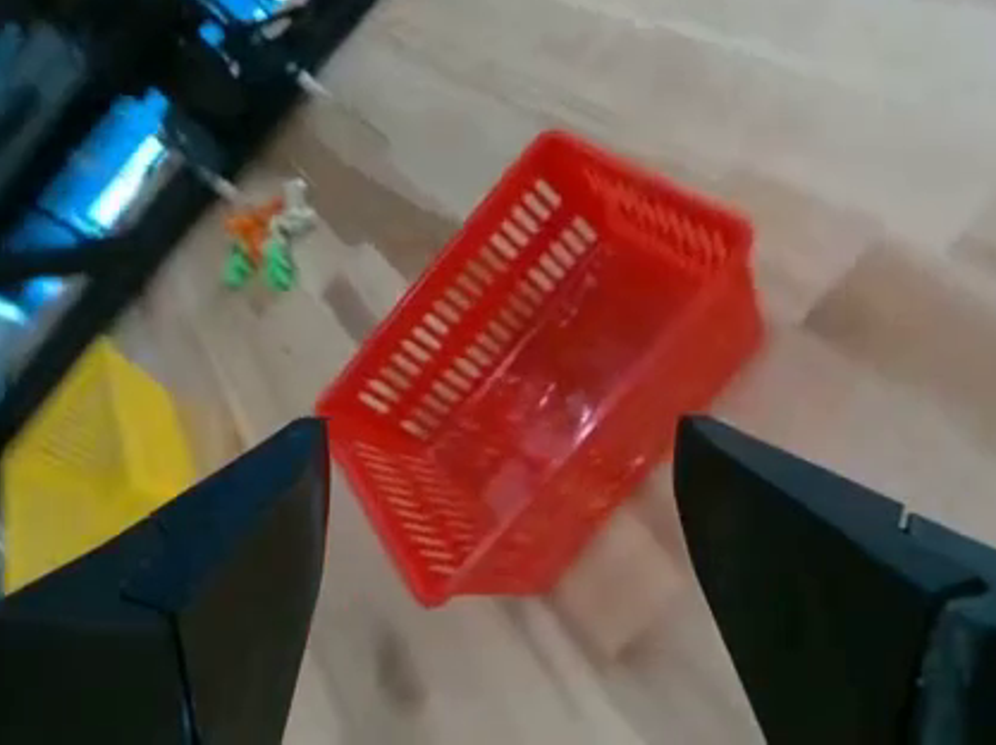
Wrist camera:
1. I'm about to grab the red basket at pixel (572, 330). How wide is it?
15.1 centimeters
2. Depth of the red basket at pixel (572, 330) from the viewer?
32.5 centimeters
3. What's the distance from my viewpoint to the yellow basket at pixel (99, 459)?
52.4 centimeters
